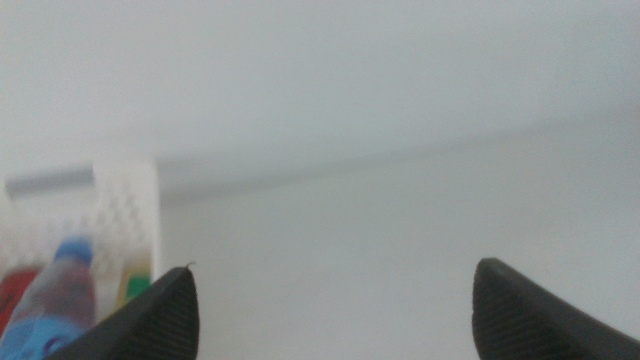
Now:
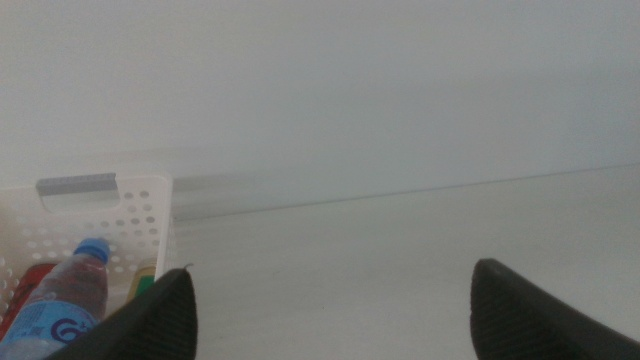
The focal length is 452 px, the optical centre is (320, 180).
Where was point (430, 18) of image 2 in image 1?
out of view
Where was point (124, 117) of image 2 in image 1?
[95, 101]
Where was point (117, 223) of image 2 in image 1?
[98, 219]
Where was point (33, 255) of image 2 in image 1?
[8, 262]
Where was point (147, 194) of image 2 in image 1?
[130, 184]
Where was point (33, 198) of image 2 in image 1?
[3, 198]
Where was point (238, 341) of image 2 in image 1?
[239, 333]
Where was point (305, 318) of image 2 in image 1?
[305, 304]
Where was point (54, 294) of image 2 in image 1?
[42, 310]
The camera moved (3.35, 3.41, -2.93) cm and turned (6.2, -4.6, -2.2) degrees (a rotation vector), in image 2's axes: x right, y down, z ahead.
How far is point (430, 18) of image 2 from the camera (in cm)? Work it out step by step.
In image 1: out of view, so can't triangulate
Estimated depth ≈ 51.3 cm
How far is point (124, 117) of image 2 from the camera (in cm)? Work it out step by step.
In image 1: (95, 101)
Lens distortion: small
Without the rotation = (95, 101) rotated by (-6.2, 4.6, 2.2) degrees = (143, 145)
Shift in y = 145 − 117 = 28 px
Pixels from centre = 145 − 180 = -35 px
Depth = (focal length × move down − pixels from centre × move ahead) / shift = (452 × 3.41 − (-35) × (-2.93)) / 28 = (1541.32 − 102.55) / 28 = 1438.77 / 28 = 51.4 cm
